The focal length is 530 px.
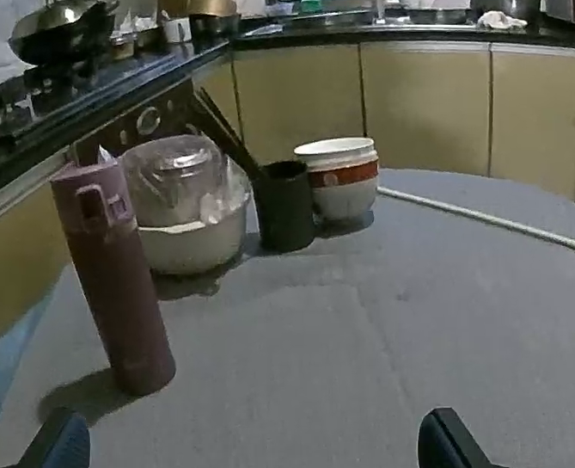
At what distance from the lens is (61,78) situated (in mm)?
1191

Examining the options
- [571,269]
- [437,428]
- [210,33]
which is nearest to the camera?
[437,428]

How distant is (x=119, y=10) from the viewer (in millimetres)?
1986

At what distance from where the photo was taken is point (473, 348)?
1.620 feet

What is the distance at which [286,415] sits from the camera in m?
0.44

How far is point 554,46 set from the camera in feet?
4.83

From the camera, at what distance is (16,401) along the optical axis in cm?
47.1

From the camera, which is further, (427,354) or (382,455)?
(427,354)

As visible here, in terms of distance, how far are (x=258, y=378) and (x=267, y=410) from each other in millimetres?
44

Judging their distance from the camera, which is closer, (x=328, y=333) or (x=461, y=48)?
(x=328, y=333)

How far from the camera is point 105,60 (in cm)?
131.2

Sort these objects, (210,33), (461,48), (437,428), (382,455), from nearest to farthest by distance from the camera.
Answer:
1. (437,428)
2. (382,455)
3. (461,48)
4. (210,33)

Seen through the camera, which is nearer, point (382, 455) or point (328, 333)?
point (382, 455)

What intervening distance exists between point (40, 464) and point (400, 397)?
401 mm

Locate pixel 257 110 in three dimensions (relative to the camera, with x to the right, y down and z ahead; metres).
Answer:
(-0.098, -0.419, 1.764)

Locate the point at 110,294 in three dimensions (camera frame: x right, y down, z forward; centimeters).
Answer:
(-15.1, 5.1, 43.4)

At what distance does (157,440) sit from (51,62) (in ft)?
3.66

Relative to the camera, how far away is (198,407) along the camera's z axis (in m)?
0.46

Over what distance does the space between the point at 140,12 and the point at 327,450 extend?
7.122ft

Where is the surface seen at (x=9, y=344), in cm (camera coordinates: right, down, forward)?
(-33.0, 12.7, 55.8)

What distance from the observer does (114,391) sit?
484mm

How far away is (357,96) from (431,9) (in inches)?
15.92

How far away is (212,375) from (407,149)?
1.38 m
